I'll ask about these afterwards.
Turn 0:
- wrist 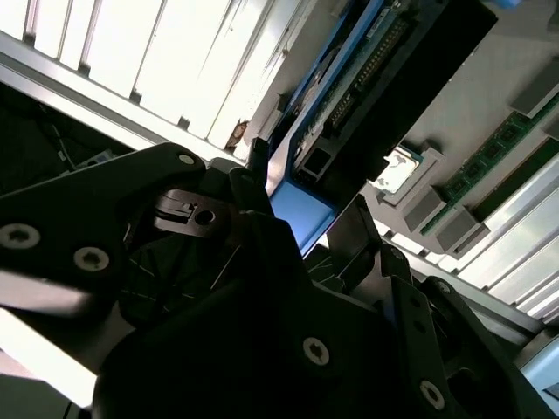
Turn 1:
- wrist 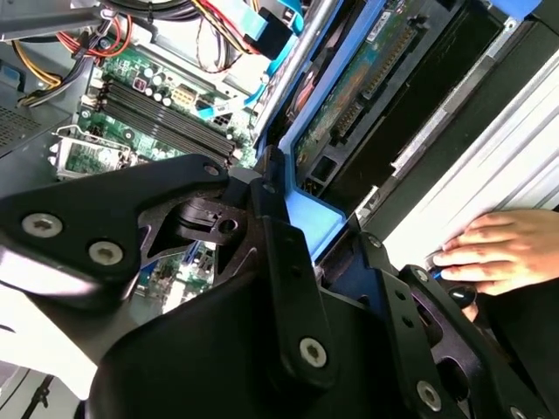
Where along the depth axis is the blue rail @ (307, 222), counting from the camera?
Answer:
about 5.3 inches
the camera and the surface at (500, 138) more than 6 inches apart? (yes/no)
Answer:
yes
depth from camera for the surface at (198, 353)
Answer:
about 2.4 inches
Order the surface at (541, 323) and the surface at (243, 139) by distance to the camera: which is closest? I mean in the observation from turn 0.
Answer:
the surface at (243, 139)
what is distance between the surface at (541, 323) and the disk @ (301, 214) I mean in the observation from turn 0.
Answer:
about 14.5 inches
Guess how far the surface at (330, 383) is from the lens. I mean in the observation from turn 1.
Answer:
about 2.4 inches
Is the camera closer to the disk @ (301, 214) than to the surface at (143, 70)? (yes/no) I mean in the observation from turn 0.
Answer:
yes
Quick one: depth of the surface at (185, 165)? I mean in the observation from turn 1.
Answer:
about 4.2 inches
